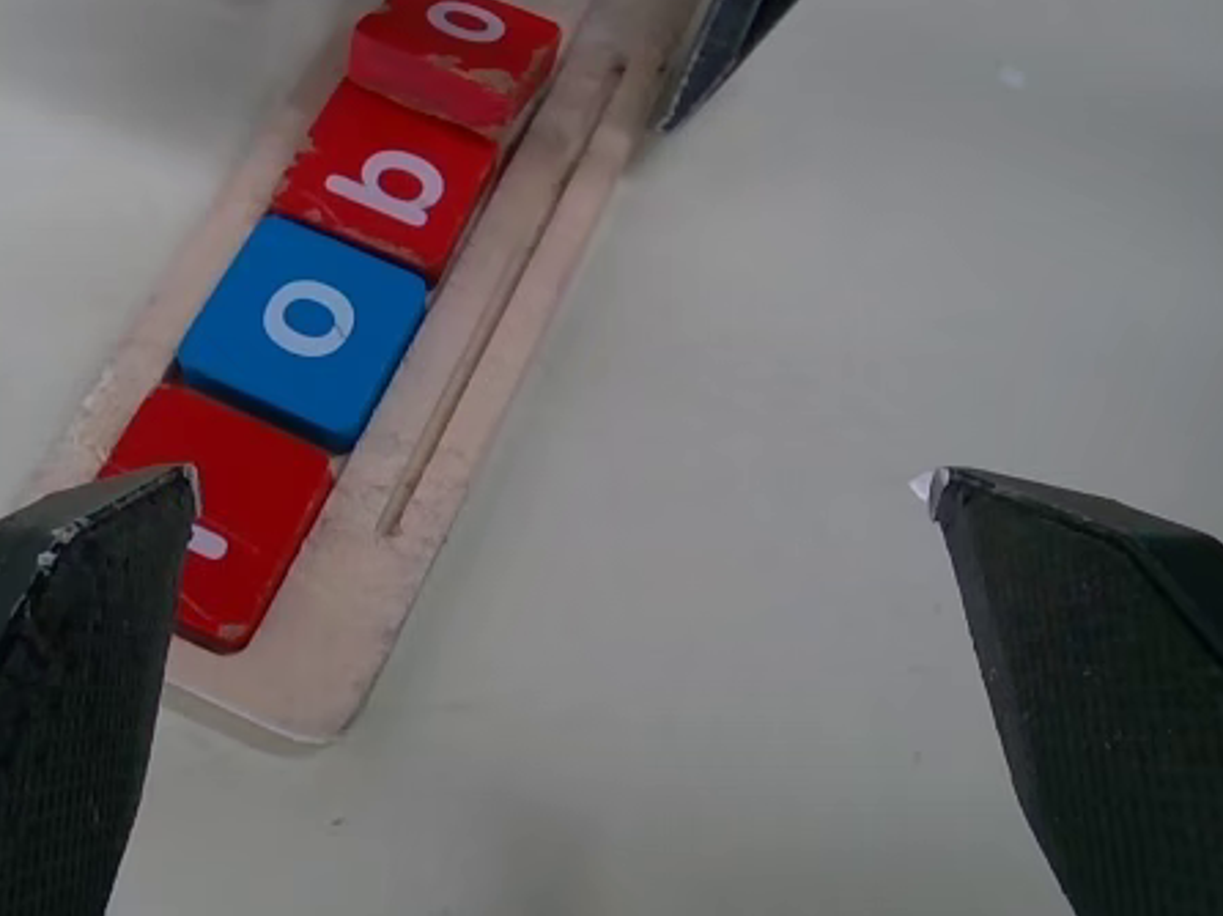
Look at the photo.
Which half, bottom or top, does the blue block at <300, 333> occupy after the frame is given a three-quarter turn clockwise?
bottom
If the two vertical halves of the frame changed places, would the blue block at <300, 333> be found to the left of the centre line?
no
